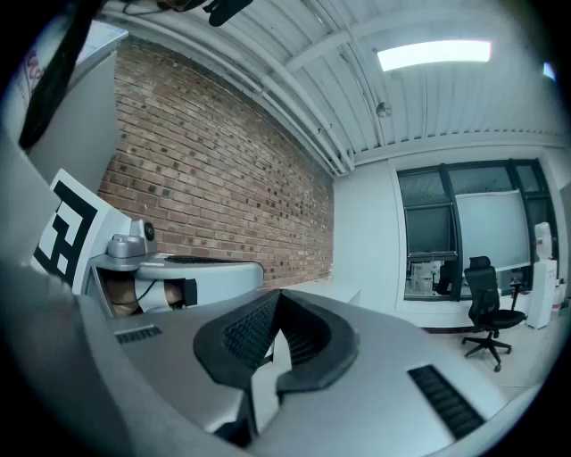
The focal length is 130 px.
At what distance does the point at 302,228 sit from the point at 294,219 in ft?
0.56

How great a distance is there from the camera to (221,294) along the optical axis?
0.292ft

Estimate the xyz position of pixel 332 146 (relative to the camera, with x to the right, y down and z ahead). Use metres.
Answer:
(0.828, -1.339, 2.035)

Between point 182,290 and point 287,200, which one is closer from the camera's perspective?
point 182,290

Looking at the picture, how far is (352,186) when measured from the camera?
87.80 inches

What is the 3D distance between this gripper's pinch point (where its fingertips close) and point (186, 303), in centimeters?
6.7

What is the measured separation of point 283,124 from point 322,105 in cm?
63.3

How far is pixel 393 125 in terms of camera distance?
1.41 metres

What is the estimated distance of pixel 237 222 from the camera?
0.94 meters

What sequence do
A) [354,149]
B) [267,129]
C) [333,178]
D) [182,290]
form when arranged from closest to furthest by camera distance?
[182,290] → [267,129] → [354,149] → [333,178]

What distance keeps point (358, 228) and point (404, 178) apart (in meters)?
1.37

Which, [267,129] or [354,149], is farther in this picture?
[354,149]

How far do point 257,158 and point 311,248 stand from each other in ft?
3.98

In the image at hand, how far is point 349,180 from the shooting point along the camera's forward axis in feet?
7.53

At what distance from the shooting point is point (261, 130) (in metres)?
1.15

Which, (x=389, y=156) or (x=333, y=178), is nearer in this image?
(x=389, y=156)

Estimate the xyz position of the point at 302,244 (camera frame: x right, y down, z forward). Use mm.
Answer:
(210, 215, 1532)

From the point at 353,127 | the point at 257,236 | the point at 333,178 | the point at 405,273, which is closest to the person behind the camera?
the point at 257,236

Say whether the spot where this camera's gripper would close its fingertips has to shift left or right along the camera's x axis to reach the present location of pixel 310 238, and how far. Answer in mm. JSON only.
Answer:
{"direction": "right", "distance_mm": 354}

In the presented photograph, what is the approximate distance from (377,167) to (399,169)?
1.485 feet

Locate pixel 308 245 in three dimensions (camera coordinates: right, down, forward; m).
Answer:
(0.302, 0.252, 1.631)

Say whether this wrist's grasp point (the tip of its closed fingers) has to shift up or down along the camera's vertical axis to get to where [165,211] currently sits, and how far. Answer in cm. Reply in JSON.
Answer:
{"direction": "up", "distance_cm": 13.1}

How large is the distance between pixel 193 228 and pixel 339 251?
84.20 inches

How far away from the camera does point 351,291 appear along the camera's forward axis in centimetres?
119.2

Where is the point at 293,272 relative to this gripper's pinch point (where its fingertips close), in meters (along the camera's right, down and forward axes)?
(0.106, 0.447, 1.271)

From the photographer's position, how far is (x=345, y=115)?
150.8 cm

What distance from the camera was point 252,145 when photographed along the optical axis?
1.06 meters
